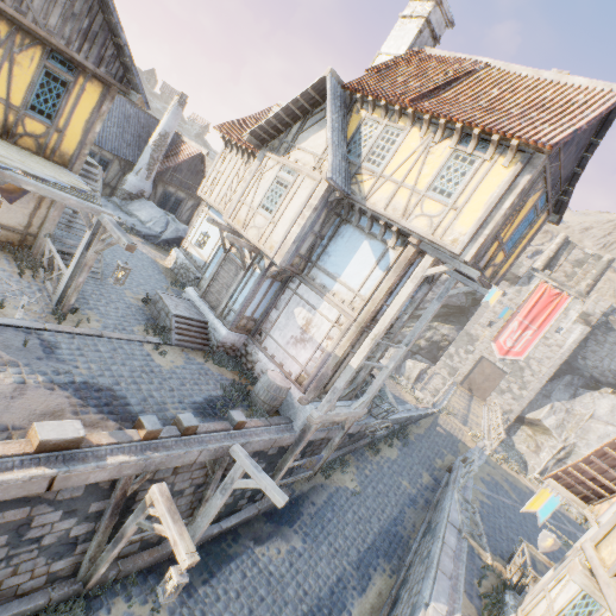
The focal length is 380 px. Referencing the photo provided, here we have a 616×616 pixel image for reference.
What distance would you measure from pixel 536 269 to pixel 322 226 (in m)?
35.9

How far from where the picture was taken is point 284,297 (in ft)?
44.2

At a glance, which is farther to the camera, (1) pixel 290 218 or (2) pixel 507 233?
(1) pixel 290 218

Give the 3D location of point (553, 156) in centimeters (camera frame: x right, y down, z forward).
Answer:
(626, -389, 1005)

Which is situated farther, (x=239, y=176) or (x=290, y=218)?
(x=239, y=176)

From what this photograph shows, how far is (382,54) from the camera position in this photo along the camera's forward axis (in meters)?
14.5

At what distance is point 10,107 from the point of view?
9.57 metres

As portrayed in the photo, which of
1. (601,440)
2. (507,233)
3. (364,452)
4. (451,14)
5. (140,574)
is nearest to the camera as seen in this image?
(140,574)

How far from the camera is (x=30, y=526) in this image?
634 cm

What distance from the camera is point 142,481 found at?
25.7ft

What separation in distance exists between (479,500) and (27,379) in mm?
16726

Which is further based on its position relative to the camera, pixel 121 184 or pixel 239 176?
pixel 121 184

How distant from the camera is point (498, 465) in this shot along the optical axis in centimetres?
2277

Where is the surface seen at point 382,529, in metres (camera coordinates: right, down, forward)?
(2.71, 8.20, 14.33)

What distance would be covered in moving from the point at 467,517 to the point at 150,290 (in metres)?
14.5

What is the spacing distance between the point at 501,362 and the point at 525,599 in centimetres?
3434

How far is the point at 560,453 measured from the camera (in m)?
36.7

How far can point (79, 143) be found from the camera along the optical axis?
436 inches

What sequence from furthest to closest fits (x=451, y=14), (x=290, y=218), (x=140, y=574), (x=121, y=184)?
(x=121, y=184), (x=451, y=14), (x=290, y=218), (x=140, y=574)

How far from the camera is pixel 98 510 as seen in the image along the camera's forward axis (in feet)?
24.1

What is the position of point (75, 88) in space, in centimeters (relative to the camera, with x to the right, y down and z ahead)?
(-655, -617, 1031)

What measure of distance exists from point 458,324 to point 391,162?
36.9 metres

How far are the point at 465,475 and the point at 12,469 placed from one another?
1599 cm
